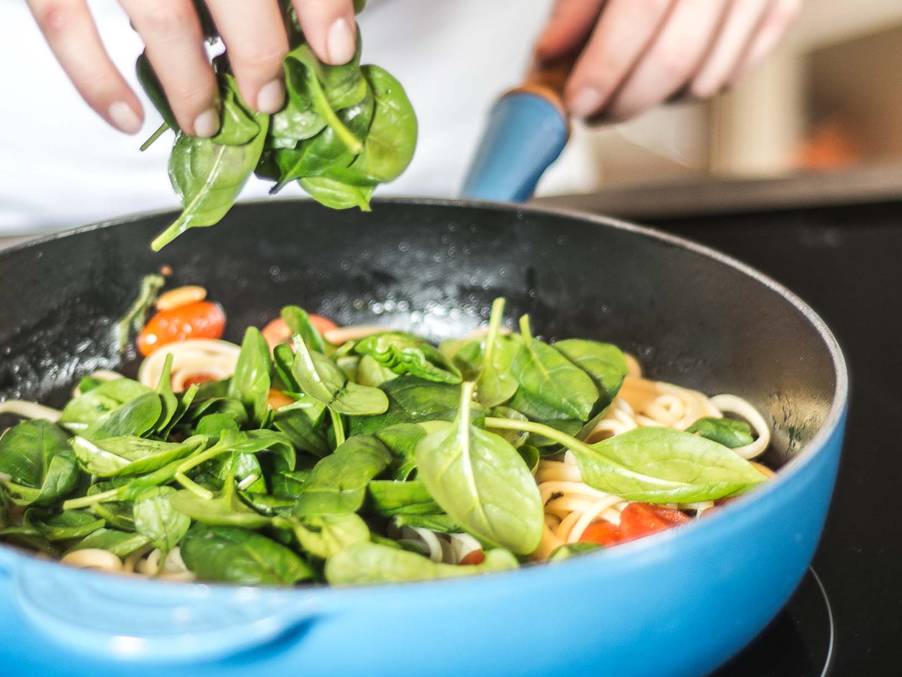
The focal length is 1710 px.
Query: how far away is the fresh green leaf at <658, 465> from point <266, 365>
Answer in mm.
Result: 119
Query: In this photo, does the fresh green leaf at <658, 465> lie less than 200mm from the point the shot was taken from? Answer yes or no.
Result: No.
Query: What distance separates point <892, 491> from the camera, in mm?
Result: 502
